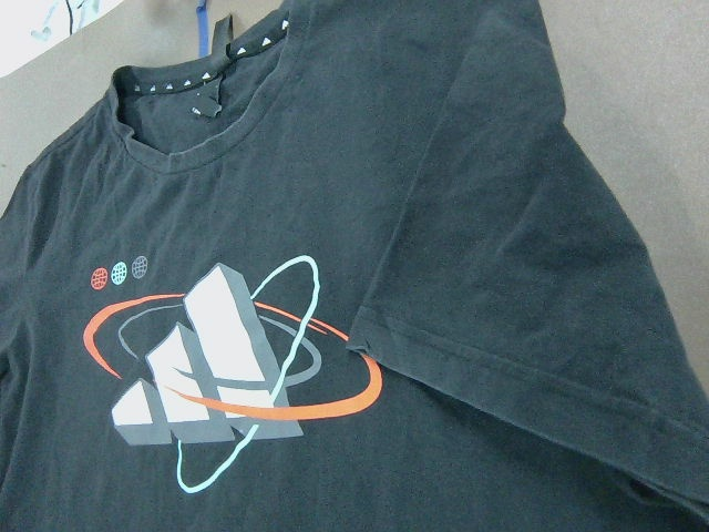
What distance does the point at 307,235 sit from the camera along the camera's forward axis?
318mm

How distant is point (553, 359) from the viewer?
0.213 metres

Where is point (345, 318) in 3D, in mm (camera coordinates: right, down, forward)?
(-6, 31, 293)

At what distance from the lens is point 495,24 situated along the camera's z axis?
0.278 meters

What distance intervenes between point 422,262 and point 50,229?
357 millimetres

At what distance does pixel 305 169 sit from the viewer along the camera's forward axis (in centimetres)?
32.9

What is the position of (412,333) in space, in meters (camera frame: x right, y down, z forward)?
(0.029, 0.035, 0.263)

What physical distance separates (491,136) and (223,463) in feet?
0.805

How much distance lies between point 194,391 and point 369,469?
0.135 meters

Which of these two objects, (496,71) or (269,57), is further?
(269,57)

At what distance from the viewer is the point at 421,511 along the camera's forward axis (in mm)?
248

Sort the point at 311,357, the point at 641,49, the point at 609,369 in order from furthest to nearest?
the point at 311,357 > the point at 641,49 > the point at 609,369

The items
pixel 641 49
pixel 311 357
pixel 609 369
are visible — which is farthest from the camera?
pixel 311 357

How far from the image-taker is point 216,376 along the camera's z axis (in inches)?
12.99

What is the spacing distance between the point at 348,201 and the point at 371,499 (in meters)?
0.165

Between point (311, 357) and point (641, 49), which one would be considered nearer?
point (641, 49)

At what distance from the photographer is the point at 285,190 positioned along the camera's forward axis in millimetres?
333

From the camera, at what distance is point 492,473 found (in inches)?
9.32

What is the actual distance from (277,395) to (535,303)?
0.524ft

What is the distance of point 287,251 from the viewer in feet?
1.059

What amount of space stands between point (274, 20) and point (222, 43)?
45mm

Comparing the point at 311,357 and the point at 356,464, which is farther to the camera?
the point at 311,357

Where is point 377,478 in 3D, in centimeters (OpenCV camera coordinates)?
(1.1, 11.0, 26.3)
